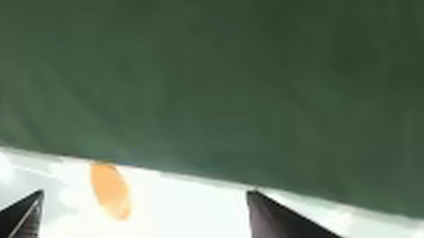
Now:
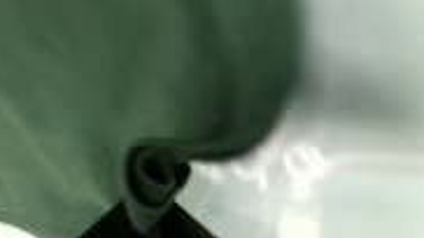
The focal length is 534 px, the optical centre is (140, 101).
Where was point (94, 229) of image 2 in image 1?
on the gripper
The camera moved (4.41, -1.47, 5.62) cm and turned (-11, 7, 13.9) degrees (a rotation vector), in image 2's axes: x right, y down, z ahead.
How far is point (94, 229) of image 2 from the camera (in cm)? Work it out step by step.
In image 1: it moves with the camera, so can't triangulate
Estimated depth ~ 15.6 cm
